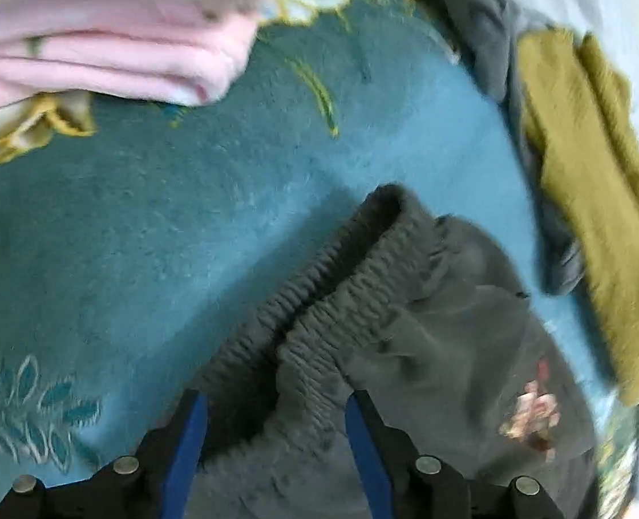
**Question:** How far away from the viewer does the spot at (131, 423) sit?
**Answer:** about 14.9 cm

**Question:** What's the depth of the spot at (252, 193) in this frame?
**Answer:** about 18.4 cm

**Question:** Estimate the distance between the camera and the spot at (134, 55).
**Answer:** about 13.1 cm

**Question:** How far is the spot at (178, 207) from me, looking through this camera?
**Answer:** about 16.8 cm

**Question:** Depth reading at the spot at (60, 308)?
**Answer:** about 14.0 cm

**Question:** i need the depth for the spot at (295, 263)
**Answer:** about 19.0 cm

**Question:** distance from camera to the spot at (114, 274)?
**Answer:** about 15.3 cm

